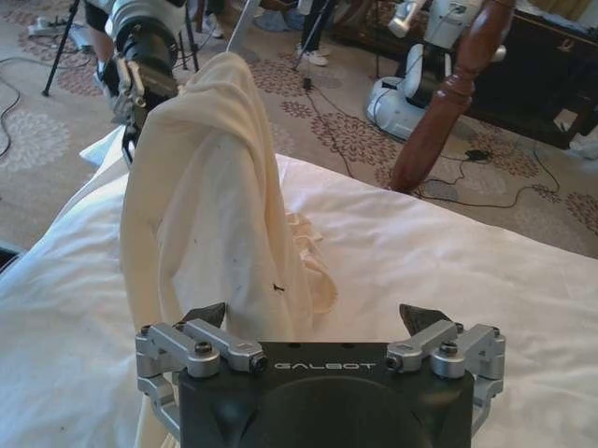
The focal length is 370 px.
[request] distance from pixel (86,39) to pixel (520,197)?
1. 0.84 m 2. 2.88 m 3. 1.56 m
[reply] 2
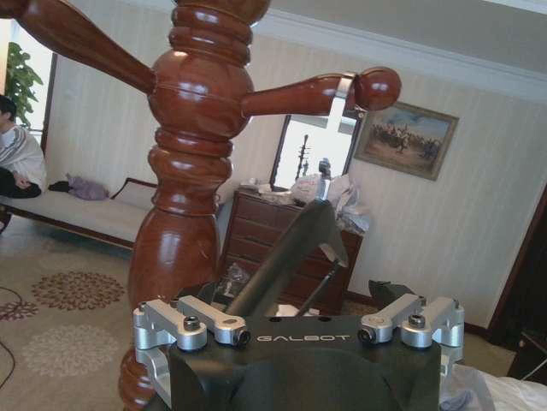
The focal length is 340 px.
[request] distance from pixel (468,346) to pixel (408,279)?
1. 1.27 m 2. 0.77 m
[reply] 2
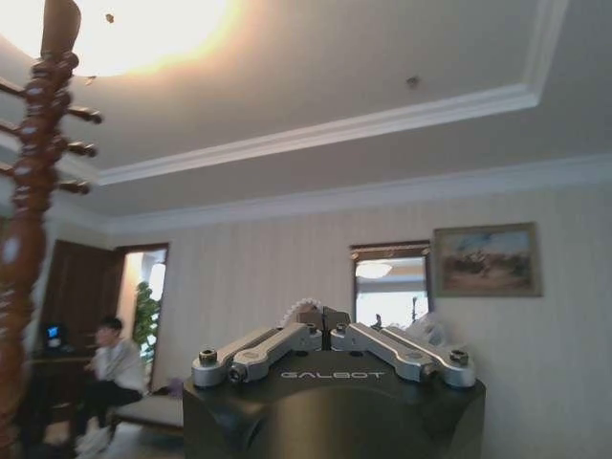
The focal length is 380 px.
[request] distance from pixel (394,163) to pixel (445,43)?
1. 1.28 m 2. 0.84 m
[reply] 1
